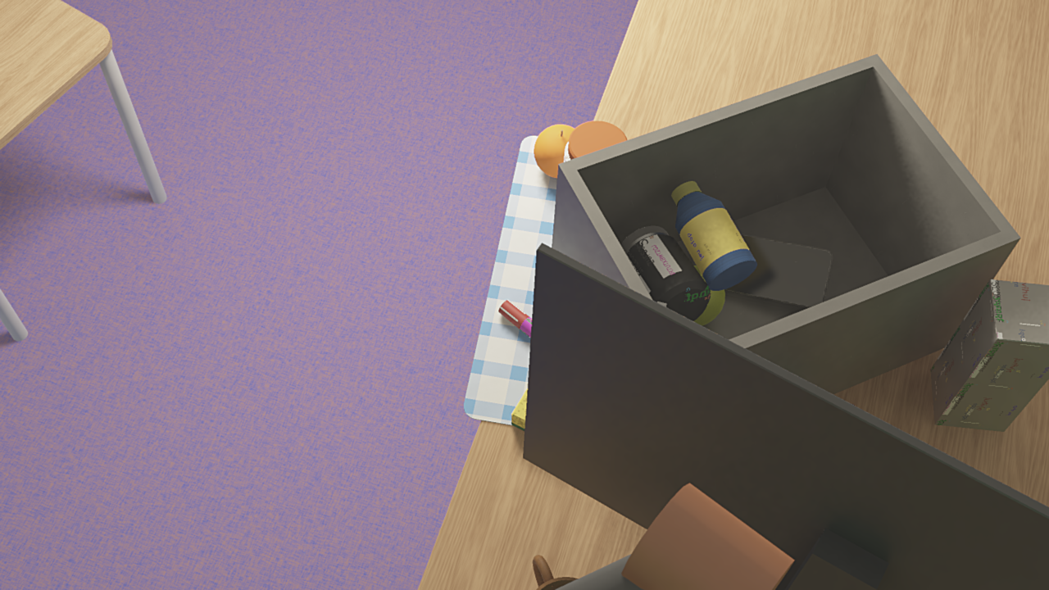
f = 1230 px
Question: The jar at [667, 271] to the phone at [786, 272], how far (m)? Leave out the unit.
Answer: 0.18

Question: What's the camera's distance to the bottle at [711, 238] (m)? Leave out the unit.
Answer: 1.27

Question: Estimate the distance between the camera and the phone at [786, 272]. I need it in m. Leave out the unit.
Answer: 1.40

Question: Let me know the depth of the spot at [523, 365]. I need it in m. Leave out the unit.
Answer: 1.37

